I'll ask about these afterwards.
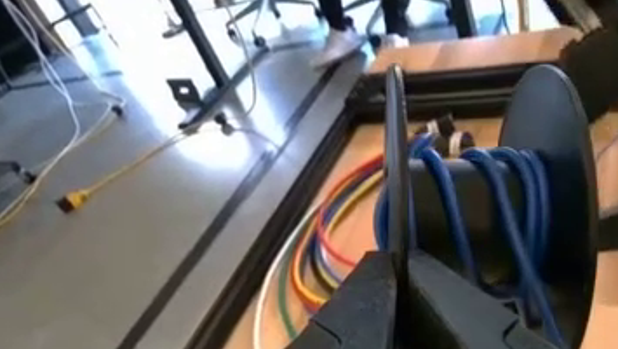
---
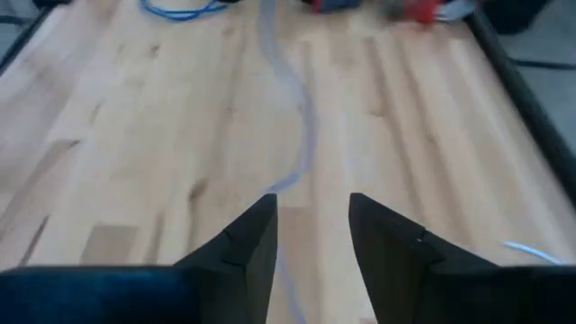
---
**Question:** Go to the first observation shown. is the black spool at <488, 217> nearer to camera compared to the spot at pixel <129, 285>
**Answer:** yep

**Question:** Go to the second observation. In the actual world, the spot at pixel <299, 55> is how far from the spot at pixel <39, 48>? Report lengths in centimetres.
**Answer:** 39.4

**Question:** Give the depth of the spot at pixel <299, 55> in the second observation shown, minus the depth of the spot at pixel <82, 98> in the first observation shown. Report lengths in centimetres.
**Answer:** -358.0

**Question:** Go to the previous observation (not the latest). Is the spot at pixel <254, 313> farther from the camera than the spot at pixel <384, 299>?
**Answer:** yep

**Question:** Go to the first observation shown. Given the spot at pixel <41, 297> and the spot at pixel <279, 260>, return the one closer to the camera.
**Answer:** spot at pixel <279, 260>

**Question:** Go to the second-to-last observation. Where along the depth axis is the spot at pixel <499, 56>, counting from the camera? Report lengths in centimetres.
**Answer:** 66.8

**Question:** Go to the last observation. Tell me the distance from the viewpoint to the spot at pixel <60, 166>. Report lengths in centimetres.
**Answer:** 32.9

